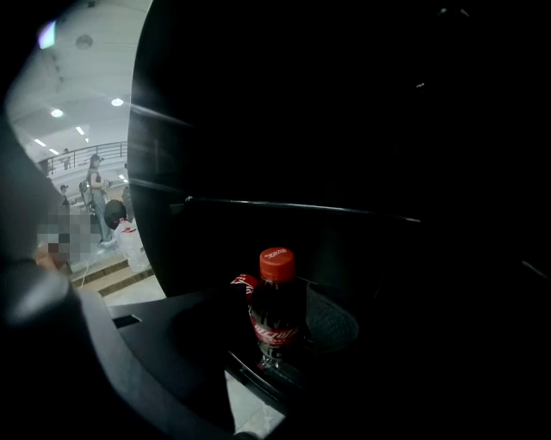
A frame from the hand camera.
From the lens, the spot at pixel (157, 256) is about 15.2 centimeters away.
